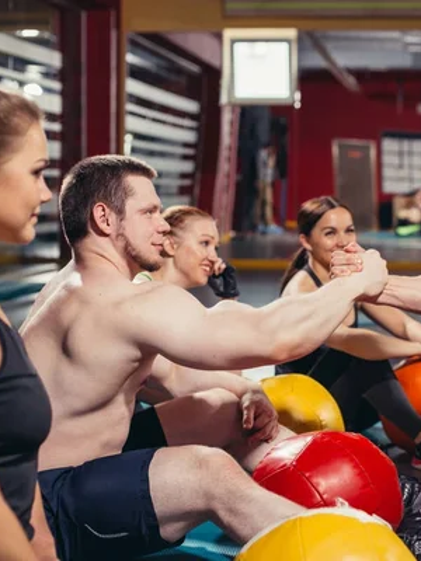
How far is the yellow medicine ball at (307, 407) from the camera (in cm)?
415.2
